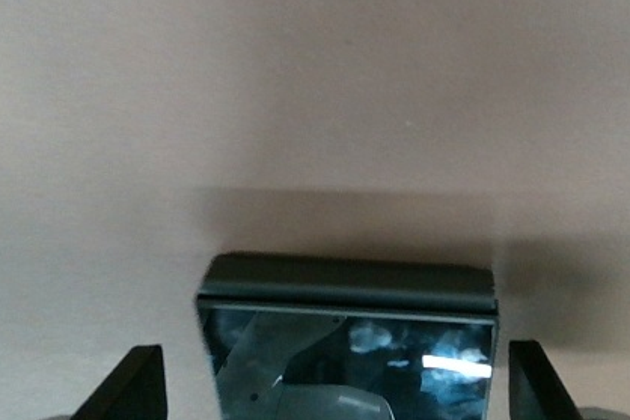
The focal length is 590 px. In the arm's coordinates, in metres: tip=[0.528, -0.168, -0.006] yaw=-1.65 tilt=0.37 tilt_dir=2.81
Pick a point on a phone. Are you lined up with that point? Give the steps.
Phone: at (347, 380)
Spot straight below the gripper: (337, 352)
Offset right in the picture ≈ 0.004 m
Offset up in the picture ≈ 0.008 m, after correcting for the viewing angle (in raw pixels, the point is below the landing spot)
Picture right, in the arm's axes = (cos(yaw), sin(yaw)) = (cos(-1.65), sin(-1.65)) = (-0.079, -0.997)
Picture up, in the arm's axes = (-sin(yaw), cos(yaw)) = (0.997, -0.079)
Move = offset right · picture right + offset up · picture up = 0.004 · (-0.079, -0.997) + 0.008 · (0.997, -0.079) = (0.008, -0.005) m
Target = tip + move = (0.528, -0.168) + (0.008, -0.005) = (0.536, -0.173) m
Distance to move = √(0.008² + (-0.005)²) = 0.009 m
Lined up (within 0.02 m)? 0.009 < 0.02, so yes
